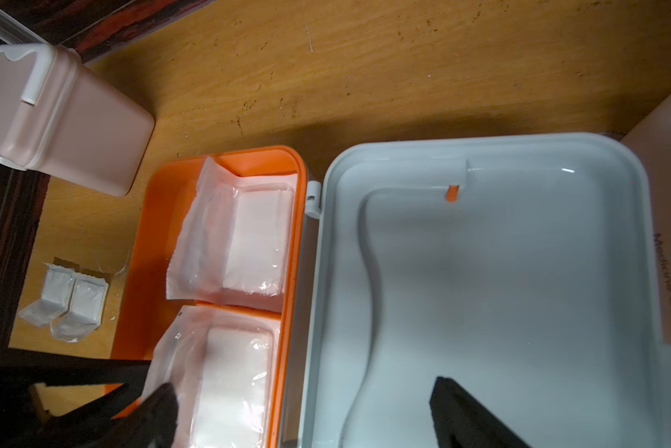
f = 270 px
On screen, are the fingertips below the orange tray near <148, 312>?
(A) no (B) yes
B

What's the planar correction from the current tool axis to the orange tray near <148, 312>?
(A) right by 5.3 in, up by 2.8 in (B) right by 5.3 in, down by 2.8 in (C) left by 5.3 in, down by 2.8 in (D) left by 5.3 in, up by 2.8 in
C

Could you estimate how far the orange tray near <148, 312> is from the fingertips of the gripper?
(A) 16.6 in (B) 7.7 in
B

